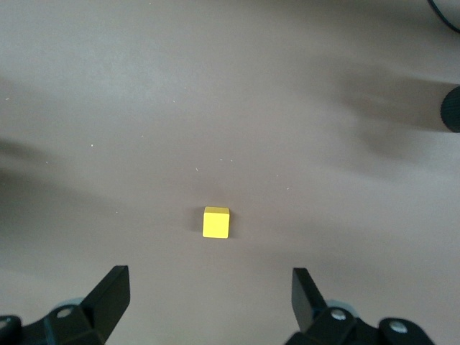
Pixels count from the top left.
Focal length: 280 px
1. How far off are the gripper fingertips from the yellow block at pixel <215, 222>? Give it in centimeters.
Roughly 37.9cm.
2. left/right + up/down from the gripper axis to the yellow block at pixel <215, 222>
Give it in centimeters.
Left by 1.6cm, down by 7.8cm.
